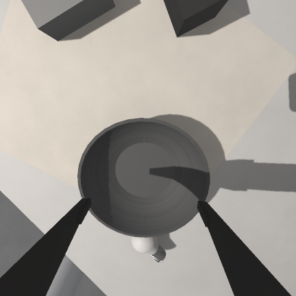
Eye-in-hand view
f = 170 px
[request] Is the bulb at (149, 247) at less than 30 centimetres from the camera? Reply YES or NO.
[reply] YES
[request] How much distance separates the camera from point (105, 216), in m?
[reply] about 0.185 metres
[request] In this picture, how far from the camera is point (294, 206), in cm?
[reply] about 21.2 centimetres
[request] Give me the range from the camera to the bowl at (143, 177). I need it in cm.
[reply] about 20.1 centimetres
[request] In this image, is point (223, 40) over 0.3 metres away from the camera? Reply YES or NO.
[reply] NO
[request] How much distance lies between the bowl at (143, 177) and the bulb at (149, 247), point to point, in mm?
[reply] about 82 millimetres
